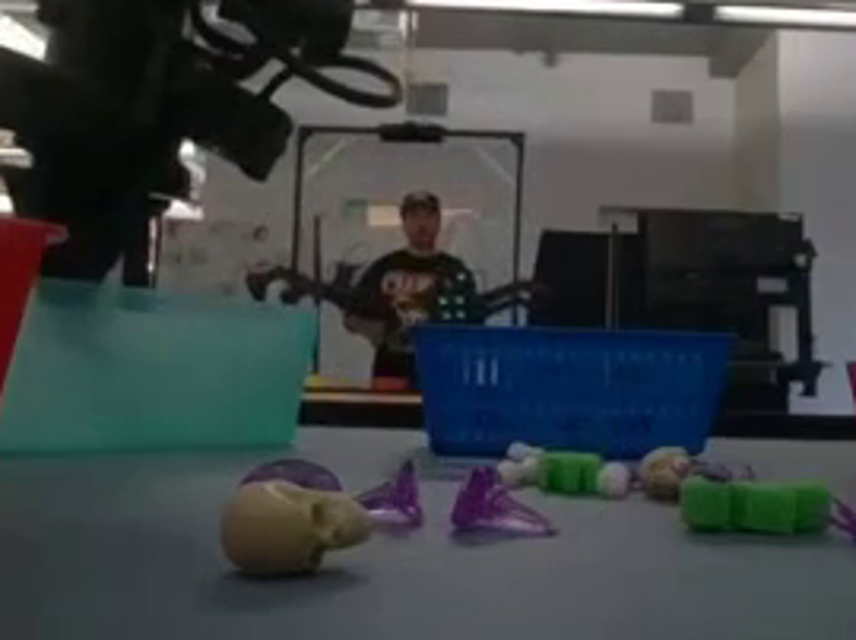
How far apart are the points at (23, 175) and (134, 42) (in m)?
0.075
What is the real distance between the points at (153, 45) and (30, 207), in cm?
8.9
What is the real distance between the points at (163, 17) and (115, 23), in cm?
2.0
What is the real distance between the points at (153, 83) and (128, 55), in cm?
1.8
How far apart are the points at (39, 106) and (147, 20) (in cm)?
9.1
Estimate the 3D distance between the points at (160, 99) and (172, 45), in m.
0.026
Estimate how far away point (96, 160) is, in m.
0.435
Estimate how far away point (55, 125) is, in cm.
38.2
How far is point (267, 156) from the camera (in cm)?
47.0
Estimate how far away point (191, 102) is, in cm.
45.5
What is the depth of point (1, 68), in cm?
38.2
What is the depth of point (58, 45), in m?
0.452
